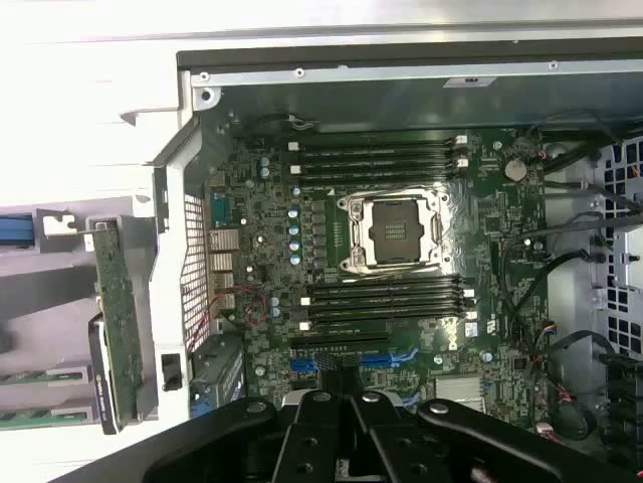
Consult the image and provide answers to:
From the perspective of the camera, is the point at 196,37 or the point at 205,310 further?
the point at 205,310

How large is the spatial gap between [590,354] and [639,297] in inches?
3.28

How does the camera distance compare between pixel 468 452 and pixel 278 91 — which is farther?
pixel 278 91

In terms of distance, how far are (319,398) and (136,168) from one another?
33.8cm

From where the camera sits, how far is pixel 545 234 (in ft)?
1.19

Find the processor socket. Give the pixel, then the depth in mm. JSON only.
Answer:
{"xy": [394, 231], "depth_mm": 358}

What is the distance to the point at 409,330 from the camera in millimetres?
364

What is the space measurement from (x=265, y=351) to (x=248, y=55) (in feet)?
0.82

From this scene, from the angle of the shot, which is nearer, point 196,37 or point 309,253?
point 196,37

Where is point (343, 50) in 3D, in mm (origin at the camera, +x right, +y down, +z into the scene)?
(12, -102, 206)

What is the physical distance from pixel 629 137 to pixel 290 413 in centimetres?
39.2

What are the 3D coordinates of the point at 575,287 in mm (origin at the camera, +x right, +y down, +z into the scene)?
(249, 40, 383)

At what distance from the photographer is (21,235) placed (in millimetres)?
315

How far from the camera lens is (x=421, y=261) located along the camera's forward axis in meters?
0.36

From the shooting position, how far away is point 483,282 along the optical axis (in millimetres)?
365

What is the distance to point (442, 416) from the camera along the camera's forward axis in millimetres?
97

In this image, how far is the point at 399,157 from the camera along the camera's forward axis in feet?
1.17

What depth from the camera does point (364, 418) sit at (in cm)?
9.6
